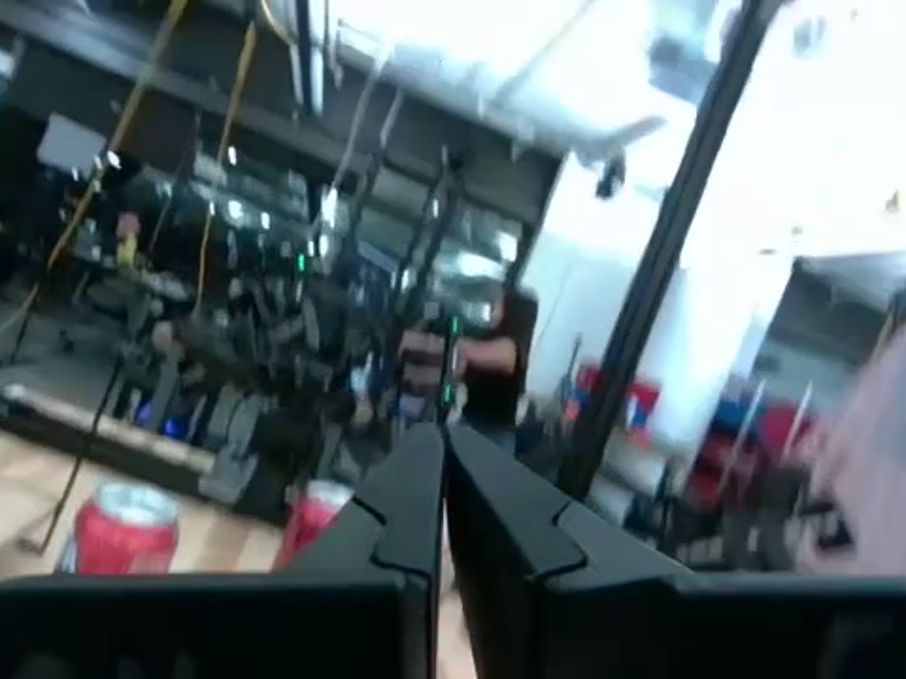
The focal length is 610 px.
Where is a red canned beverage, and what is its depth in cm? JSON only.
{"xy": [121, 544], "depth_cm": 36.2}
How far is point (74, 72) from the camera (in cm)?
346.8
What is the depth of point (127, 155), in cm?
352.1
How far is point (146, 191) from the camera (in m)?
3.54
